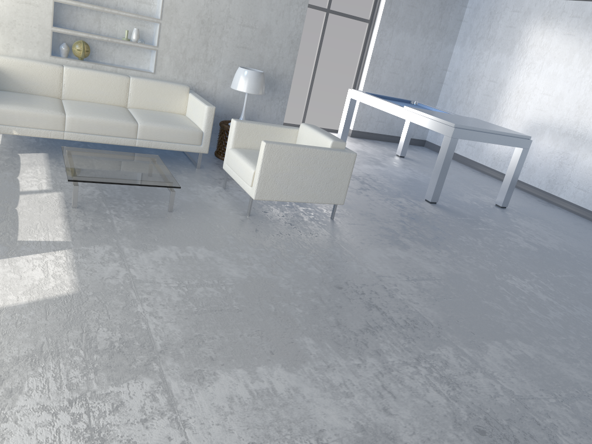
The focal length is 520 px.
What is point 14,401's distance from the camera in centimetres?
177

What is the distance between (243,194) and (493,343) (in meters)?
2.34

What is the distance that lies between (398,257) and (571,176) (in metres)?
4.05

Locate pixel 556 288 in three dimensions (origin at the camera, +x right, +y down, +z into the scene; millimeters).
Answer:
(1967, 505, 3928)

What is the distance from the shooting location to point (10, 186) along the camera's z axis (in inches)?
137

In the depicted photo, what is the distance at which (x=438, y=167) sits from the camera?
17.7ft

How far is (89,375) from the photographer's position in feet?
6.44

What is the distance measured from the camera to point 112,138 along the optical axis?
14.4 ft

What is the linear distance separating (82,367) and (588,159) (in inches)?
254

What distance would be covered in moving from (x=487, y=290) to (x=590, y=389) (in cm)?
103

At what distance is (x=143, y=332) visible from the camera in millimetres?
2291

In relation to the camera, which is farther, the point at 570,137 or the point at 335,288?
the point at 570,137

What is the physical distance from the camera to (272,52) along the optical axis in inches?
218

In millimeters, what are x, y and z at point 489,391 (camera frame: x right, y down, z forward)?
(917, 800, 2455)

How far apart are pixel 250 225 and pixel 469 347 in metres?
1.73

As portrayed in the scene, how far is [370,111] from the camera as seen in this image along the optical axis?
8.32 meters

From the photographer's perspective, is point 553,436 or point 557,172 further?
point 557,172

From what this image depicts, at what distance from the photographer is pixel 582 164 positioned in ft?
21.4

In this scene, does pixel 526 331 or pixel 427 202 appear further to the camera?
pixel 427 202

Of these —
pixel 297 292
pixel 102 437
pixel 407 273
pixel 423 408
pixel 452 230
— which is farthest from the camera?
pixel 452 230

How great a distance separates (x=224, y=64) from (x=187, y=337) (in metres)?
3.73

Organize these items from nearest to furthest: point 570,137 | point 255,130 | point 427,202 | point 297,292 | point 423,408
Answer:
1. point 423,408
2. point 297,292
3. point 255,130
4. point 427,202
5. point 570,137

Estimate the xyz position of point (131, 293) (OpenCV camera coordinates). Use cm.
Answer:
(-81, 36, 257)
